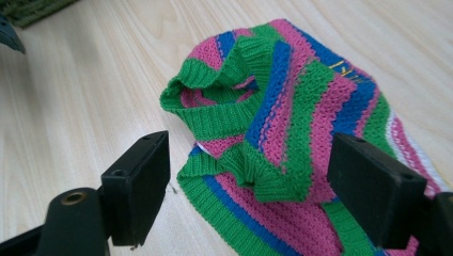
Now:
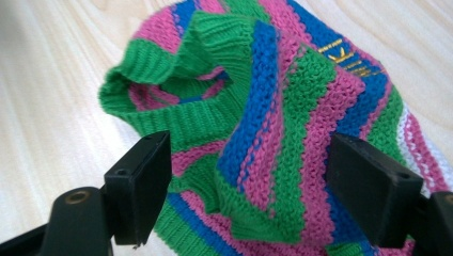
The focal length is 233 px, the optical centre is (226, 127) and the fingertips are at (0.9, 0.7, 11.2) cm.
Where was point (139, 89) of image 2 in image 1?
[187, 95]
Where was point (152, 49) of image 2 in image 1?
[201, 66]
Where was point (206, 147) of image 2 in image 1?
[238, 137]
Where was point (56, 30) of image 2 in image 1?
[122, 52]
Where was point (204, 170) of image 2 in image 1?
[237, 153]
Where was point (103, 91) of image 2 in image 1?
[164, 94]
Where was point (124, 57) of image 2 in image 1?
[181, 70]
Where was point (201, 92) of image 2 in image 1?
[235, 98]
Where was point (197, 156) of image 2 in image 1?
[231, 143]
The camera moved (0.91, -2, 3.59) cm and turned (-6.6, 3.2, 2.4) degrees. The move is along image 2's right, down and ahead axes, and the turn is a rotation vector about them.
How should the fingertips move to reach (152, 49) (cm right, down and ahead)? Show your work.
Same point in image 1: (201, 66)
Lens distortion: small
With the camera's turn undone = (201, 66) rotated by (6.6, -3.2, -2.4) degrees = (183, 37)
Parallax in x = 183 − 152 = 31 px
Pixels from centre = 183 − 226 = -43 px
Depth = (focal length × move right − pixels from centre × move ahead) ÷ parallax = (233 × 0.91 − (-43) × 3.59) ÷ 31 = (212.03 − (-154.37)) ÷ 31 = 366.4 ÷ 31 = 11.8 cm
Right of the camera = (x − centre x) × depth ÷ focal length = (152 − 226) × 11.8 ÷ 233 = -3.7 cm
Down from the camera = (y − centre y) × depth ÷ focal length = (49 − 127) × 11.8 ÷ 233 = -4.0 cm
Offset = (right, down, depth) − fingertips = (-3.7, -4.0, 11.8) − (0.9, 0.7, 11.2) = (-4.6, -4.7, 0.6) cm
Between the fingers? no
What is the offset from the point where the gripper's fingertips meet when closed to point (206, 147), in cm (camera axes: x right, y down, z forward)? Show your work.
Same point in image 1: (238, 137)
Lens distortion: small
With the camera's turn undone = (238, 137) rotated by (6.6, -3.2, -2.4) degrees = (225, 110)
Parallax in y = 110 − 147 = -37 px
Pixels from centre = 110 − 127 = -17 px
Depth = (focal length × move down − pixels from centre × move ahead) ÷ parallax = (233 × (-2) − (-17) × 3.59) ÷ (-37) = (-466 − (-61.03)) ÷ (-37) = -404.97 ÷ (-37) = 10.9 cm
Right of the camera = (x − centre x) × depth ÷ focal length = (206 − 226) × 10.9 ÷ 233 = -0.9 cm
Down from the camera = (y − centre y) × depth ÷ focal length = (147 − 127) × 10.9 ÷ 233 = 0.9 cm
Offset = (right, down, depth) − fingertips = (-0.9, 0.9, 10.9) − (0.9, 0.7, 11.2) = (-1.8, 0.2, -0.3) cm
Between the fingers? yes
